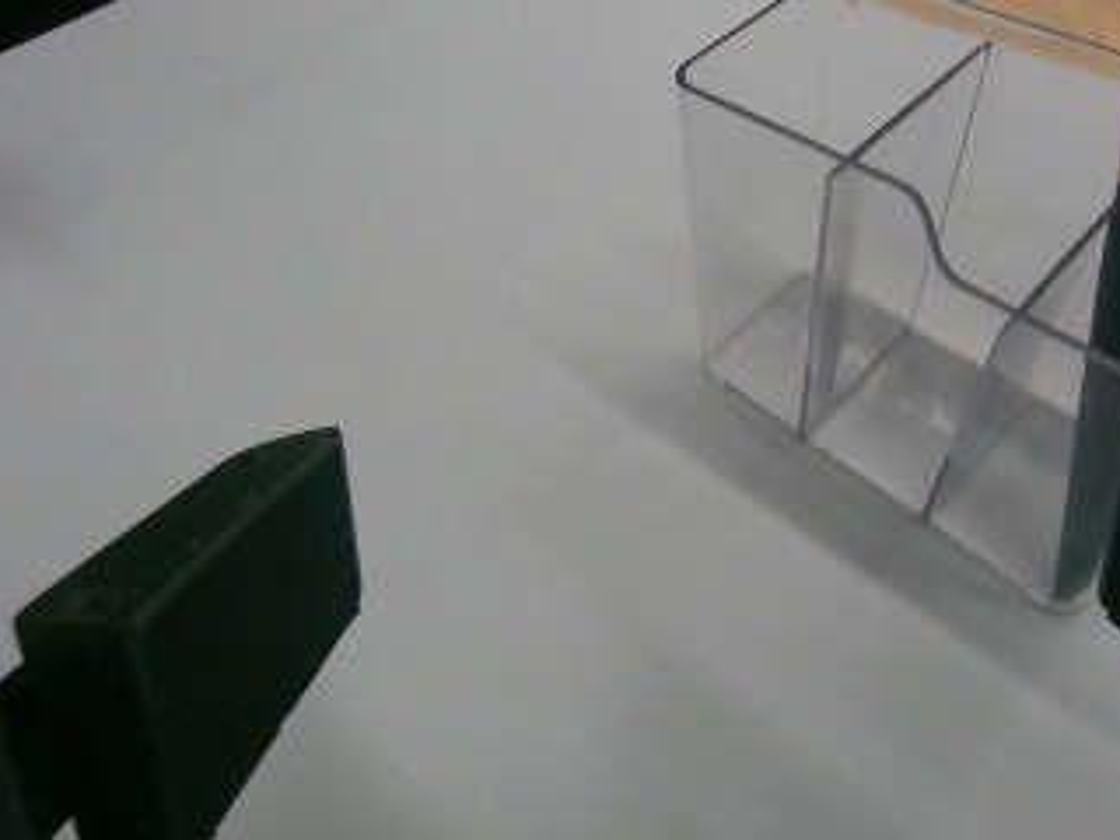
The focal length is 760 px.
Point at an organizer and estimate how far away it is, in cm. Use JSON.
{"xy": [904, 148], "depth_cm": 16.6}
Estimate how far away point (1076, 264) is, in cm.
15.4
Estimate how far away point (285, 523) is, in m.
0.08
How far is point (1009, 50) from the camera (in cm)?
16.5
